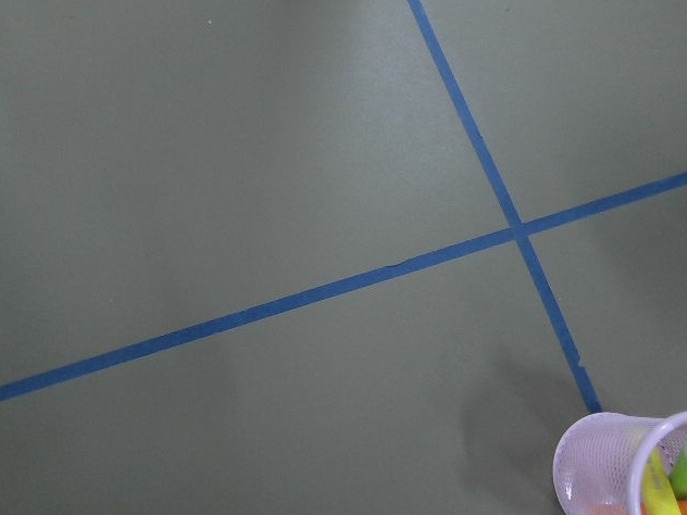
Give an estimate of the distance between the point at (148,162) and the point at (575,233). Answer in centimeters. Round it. 33
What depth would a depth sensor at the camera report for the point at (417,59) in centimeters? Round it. 42
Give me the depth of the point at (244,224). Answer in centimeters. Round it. 37
